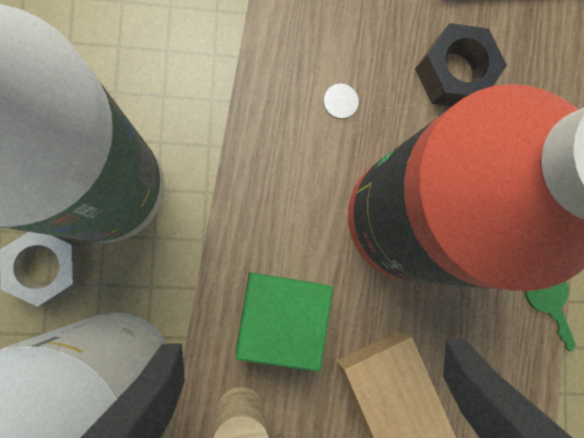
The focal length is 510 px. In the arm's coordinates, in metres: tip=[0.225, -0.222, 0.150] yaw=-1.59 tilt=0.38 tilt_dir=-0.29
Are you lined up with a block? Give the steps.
Block: pixel (284, 322)
Spot straight below the gripper: (283, 322)
Offset right in the picture ≈ 0.000 m
Offset up in the picture ≈ 0.000 m
Picture right, in the arm's axes = (cos(yaw), sin(yaw)) = (cos(-1.59), sin(-1.59)) = (-0.019, -1.000)
Picture up, in the arm's axes = (-sin(yaw), cos(yaw)) = (1.000, -0.019)
Move = offset right × picture right + offset up × picture up = 0.000 × (-0.019, -1.000) + 0.000 × (1.000, -0.019) = (0.000, 0.000) m
Goal = tip + move = (0.225, -0.222) + (0.000, 0.000) = (0.225, -0.222) m
Distance to move = √(0.000² + 0.000²) = 0.000 m
Lined up (within 0.02 m)? 0.000 < 0.02, so yes
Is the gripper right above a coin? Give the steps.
Coin: pixel (341, 101)
Spot straight below the gripper: (283, 322)
Offset right in the picture ≈ 0.037 m
Offset up in the picture ≈ 0.114 m
Picture right, in the arm's axes = (cos(yaw), sin(yaw)) = (cos(-1.59), sin(-1.59)) = (-0.019, -1.000)
Picture up, in the arm's axes = (-sin(yaw), cos(yaw)) = (1.000, -0.019)
Move = offset right × picture right + offset up × picture up = 0.037 × (-0.019, -1.000) + 0.114 × (1.000, -0.019) = (0.113, -0.039) m
Goal = tip + move = (0.225, -0.222) + (0.113, -0.039) = (0.338, -0.261) m
Distance to move = √(0.113² + (-0.039)²) = 0.120 m
Lined up (within 0.02 m)? 0.120 ≥ 0.02, so no
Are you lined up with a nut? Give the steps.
Nut: pixel (19, 272)
Spot straight below the gripper: (283, 322)
Offset right in the picture ≈ -0.124 m
Offset up in the picture ≈ 0.024 m
Picture right, in the arm's axes = (cos(yaw), sin(yaw)) = (cos(-1.59), sin(-1.59)) = (-0.019, -1.000)
Picture up, in the arm's axes = (-sin(yaw), cos(yaw)) = (1.000, -0.019)
Move = offset right × picture right + offset up × picture up = -0.124 × (-0.019, -1.000) + 0.024 × (1.000, -0.019) = (0.026, 0.124) m
Goal = tip + move = (0.225, -0.222) + (0.026, 0.124) = (0.251, -0.098) m
Distance to move = √(0.026² + 0.124²) = 0.127 m
Lined up (within 0.02 m)? 0.127 ≥ 0.02, so no
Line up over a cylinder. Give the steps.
Cylinder: pixel (240, 430)
Spot straight below the gripper: (283, 322)
Offset right in the picture ≈ -0.020 m
Offset up in the picture ≈ -0.041 m
Picture right, in the arm's axes = (cos(yaw), sin(yaw)) = (cos(-1.59), sin(-1.59)) = (-0.019, -1.000)
Picture up, in the arm's axes = (-sin(yaw), cos(yaw)) = (1.000, -0.019)
Move = offset right × picture right + offset up × picture up = -0.020 × (-0.019, -1.000) + (-0.041) × (1.000, -0.019) = (-0.041, 0.021) m
Goal = tip + move = (0.225, -0.222) + (-0.041, 0.021) = (0.184, -0.201) m
Distance to move = √((-0.041)² + 0.021²) = 0.046 m
Lined up before the move (within 0.02 m)? 0.046 ≥ 0.02, so no
